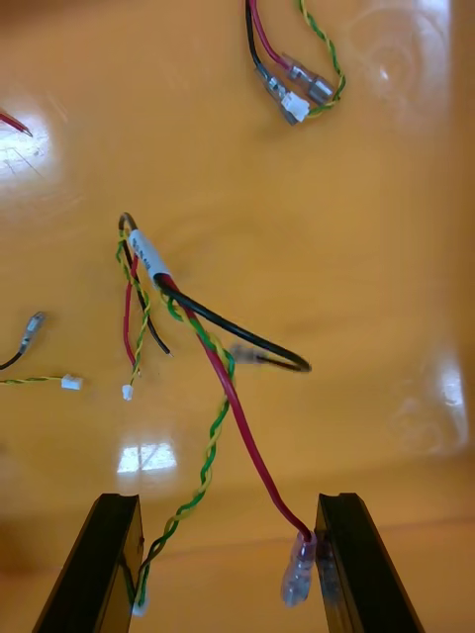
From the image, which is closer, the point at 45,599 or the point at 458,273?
the point at 458,273

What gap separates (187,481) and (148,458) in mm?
24

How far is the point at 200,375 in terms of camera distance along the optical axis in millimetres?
179

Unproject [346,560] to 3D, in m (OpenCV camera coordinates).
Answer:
(0.024, 0.050, 0.080)

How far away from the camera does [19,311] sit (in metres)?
0.172

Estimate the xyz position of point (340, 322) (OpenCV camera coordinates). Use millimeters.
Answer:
(48, 3, 167)

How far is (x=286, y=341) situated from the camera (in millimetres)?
171

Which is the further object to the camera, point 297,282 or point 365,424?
point 365,424

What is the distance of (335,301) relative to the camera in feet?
0.538

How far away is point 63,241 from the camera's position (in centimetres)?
16.0

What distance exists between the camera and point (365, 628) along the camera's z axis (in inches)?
2.60

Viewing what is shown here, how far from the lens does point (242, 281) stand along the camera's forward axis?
16.3cm

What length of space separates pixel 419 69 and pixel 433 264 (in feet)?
0.232

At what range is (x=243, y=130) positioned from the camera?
0.469ft

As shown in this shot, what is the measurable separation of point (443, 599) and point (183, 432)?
5.49 inches

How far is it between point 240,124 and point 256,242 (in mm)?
44

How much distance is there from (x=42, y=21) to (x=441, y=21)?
13.6 centimetres

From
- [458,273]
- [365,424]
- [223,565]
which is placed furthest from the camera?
[223,565]

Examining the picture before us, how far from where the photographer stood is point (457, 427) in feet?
0.600

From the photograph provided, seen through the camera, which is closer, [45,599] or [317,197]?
[317,197]

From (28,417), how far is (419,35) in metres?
0.227

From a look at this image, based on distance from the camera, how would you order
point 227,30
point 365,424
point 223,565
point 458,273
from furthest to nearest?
point 223,565 → point 365,424 → point 458,273 → point 227,30

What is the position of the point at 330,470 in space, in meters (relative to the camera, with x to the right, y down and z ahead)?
(0.051, 0.077, 0.195)
